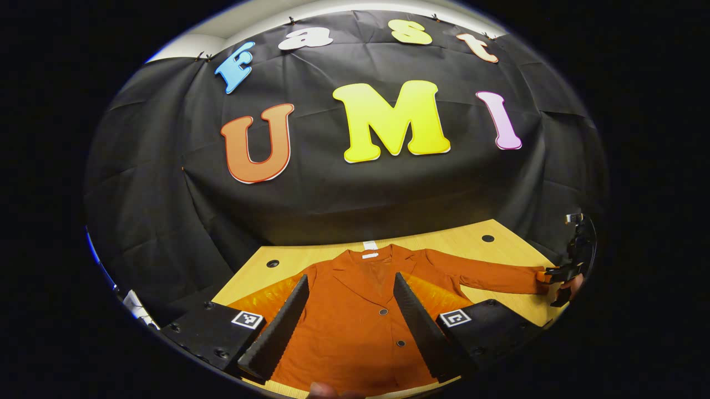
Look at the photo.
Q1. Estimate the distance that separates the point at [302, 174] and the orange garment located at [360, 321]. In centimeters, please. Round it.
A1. approx 48 cm

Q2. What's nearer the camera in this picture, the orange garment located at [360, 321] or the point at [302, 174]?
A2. I'd say the orange garment located at [360, 321].

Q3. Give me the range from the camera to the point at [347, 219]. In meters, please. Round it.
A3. Estimated at 0.58 m.

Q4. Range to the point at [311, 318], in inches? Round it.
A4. Somewhere near 12 in.

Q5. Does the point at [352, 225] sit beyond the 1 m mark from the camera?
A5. nope

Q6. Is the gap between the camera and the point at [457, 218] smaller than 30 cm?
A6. nope

